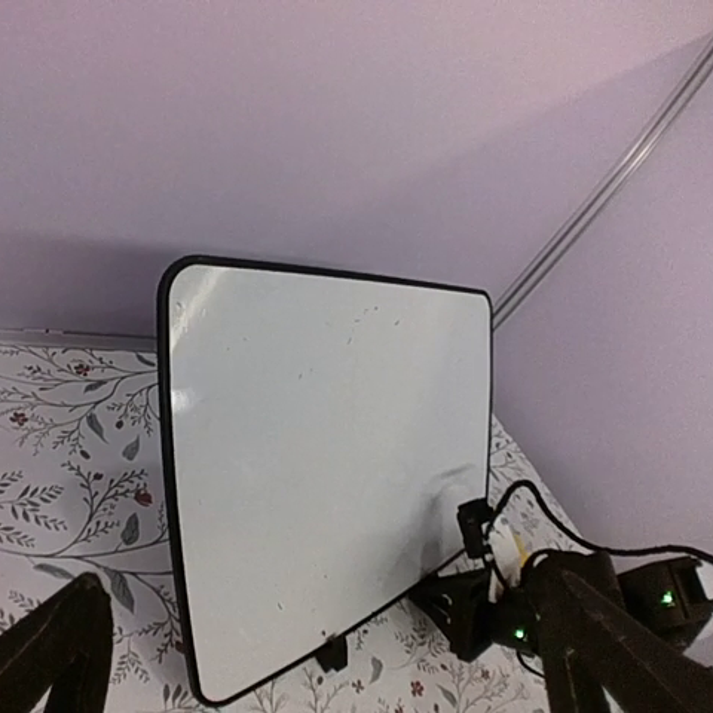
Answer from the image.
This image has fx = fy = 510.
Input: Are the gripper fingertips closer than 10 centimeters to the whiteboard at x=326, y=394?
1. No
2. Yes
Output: 1.
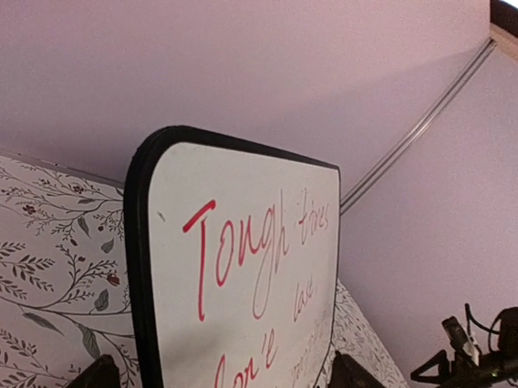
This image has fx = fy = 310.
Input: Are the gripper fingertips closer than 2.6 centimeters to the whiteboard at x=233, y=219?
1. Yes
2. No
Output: 2.
